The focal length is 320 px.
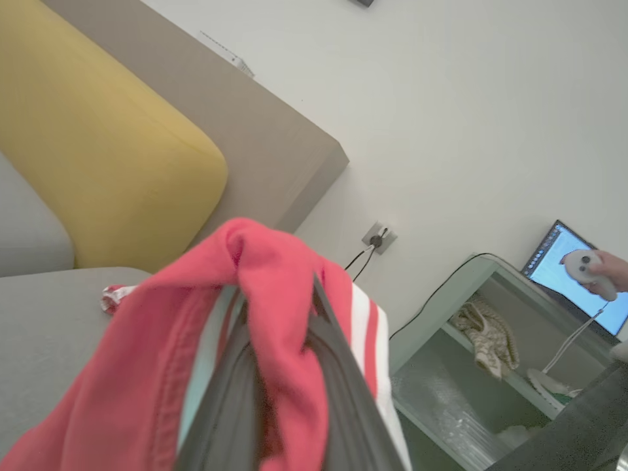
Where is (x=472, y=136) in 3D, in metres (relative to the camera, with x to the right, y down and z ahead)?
(0.519, -0.325, 1.111)

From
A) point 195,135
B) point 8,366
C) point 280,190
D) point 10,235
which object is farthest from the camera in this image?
point 280,190

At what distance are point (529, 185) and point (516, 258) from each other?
240 millimetres

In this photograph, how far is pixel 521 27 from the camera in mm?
1086

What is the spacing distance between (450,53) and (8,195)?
1315 millimetres

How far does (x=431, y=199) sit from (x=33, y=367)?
1.11 m

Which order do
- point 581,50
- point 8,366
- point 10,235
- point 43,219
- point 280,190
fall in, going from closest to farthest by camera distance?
1. point 8,366
2. point 10,235
3. point 43,219
4. point 280,190
5. point 581,50

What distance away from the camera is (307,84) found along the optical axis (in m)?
1.17

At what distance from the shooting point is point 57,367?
357 mm

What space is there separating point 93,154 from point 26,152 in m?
0.21

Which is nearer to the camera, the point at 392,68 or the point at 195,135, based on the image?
the point at 195,135

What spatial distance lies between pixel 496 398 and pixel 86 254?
1.33m

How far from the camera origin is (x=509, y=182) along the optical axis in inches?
43.33

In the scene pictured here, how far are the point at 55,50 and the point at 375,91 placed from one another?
3.090 ft

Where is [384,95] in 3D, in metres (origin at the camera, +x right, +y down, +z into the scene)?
(0.238, -0.475, 1.131)

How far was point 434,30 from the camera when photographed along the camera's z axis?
3.651 ft

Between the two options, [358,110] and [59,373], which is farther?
[358,110]

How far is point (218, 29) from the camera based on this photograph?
1.27 meters

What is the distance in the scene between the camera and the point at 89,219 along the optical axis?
0.69 metres

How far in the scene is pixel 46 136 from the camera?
0.70m

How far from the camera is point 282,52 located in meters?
1.22

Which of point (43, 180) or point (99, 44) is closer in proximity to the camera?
point (43, 180)

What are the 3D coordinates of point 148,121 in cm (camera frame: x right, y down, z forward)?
(-37.4, -26.0, 70.3)
